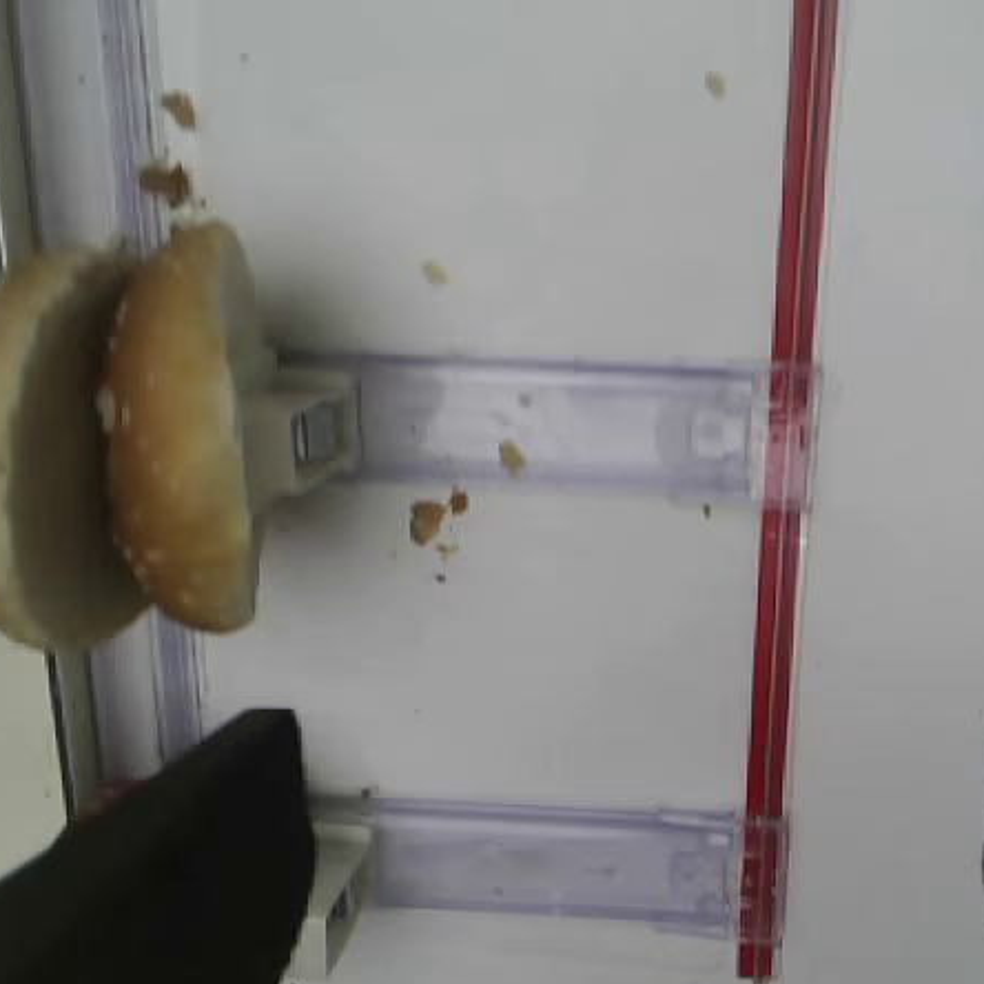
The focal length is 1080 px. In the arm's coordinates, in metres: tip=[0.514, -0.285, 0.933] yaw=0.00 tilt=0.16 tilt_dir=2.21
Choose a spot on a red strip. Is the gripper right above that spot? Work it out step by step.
Red strip: at (814, 98)
Where the gripper would land: (707, 466)
Offset right in the image ~ 0.023 m
Offset up in the image ~ 0.089 m
Image right, in the arm's axes = (cos(yaw), sin(yaw)) = (cos(0.00), sin(0.00)) = (1.000, 0.000)
Image up, in the arm's axes = (-sin(yaw), cos(yaw)) = (0.000, 1.000)
Move = offset right * image right + offset up * image up = 0.023 * (1.000, 0.000) + 0.089 * (0.000, 1.000) = (0.023, 0.089) m
Target = tip + move = (0.514, -0.285) + (0.023, 0.089) = (0.537, -0.196) m
Distance to move = sqrt(0.023**2 + 0.089**2) = 0.092 m
Lined up (within 0.02 m)? 0.092 >= 0.02, so no
